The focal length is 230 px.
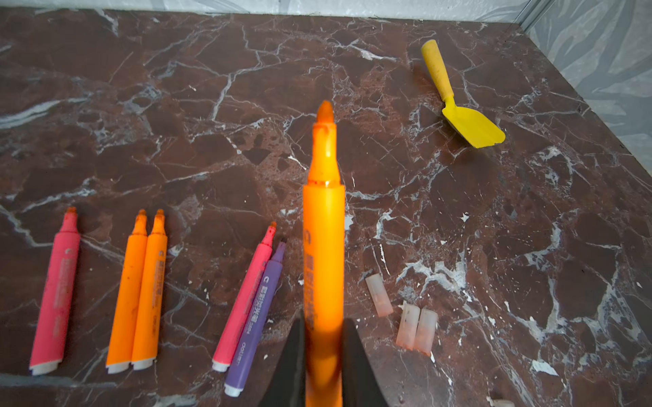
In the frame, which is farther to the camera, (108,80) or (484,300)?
(108,80)

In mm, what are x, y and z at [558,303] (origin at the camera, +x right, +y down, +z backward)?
(271, 109, -265)

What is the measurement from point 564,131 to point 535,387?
40.2 centimetres

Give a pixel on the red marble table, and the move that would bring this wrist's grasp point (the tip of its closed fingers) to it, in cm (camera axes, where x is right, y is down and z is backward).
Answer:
[211,88], offset (-15.0, -19.2, -21.0)

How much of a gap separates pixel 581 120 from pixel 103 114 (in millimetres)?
753

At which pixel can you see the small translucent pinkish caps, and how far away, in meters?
[379,294], 0.226 meters

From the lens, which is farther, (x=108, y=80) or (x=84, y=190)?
(x=108, y=80)

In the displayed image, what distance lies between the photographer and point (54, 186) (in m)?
0.222

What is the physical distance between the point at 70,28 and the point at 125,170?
23.4 cm

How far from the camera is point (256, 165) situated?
0.269 metres

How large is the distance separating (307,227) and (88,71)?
15.16 inches

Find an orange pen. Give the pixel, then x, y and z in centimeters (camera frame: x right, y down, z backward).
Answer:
(323,229), at (0.0, 0.8, -7.7)

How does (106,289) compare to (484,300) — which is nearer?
(106,289)

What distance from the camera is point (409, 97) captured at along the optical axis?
0.366 metres

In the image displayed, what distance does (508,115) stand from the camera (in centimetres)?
39.3

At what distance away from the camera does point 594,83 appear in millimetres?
493

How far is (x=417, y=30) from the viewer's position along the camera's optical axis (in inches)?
17.77

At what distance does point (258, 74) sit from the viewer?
32.9cm

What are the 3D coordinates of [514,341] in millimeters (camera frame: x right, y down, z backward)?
(198, 136, -238)

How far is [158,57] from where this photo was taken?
31.0cm
